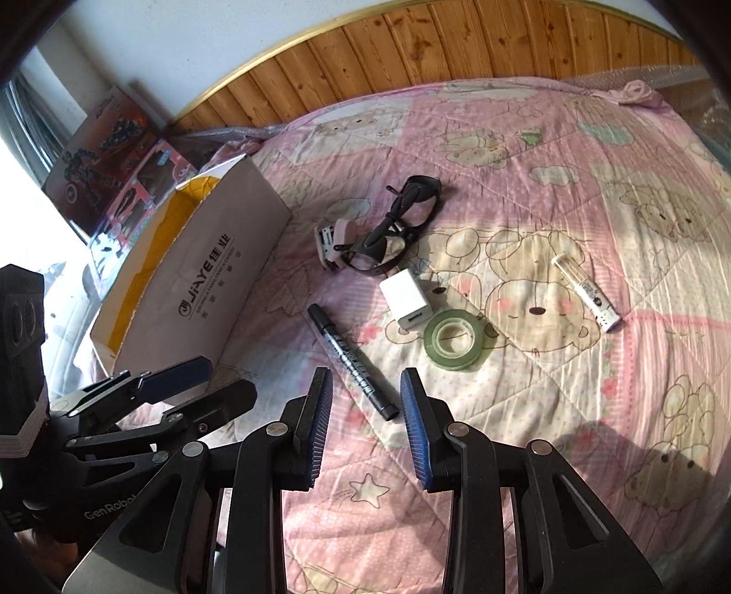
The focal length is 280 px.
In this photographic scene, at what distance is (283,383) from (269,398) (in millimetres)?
21

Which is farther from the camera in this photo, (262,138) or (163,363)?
(262,138)

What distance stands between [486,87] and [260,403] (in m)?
0.658

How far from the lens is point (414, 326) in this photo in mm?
236

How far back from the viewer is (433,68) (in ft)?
1.391

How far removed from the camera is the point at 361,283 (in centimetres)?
27.4

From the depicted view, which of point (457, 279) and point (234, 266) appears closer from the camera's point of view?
point (457, 279)

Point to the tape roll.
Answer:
[452, 338]

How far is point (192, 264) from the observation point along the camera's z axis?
0.262 meters

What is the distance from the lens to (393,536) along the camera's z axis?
0.152m

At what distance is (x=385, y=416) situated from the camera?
0.650 feet

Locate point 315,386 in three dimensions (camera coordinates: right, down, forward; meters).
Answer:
(-0.018, 0.033, 0.106)

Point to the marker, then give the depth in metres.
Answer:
[352, 361], 0.227 metres

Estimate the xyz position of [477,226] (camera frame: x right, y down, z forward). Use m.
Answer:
(0.116, -0.076, 0.258)

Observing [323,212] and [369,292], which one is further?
[323,212]

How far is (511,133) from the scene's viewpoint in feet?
1.038

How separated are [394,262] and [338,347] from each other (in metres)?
0.098

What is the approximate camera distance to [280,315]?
0.301 meters

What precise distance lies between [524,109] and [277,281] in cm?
49.1
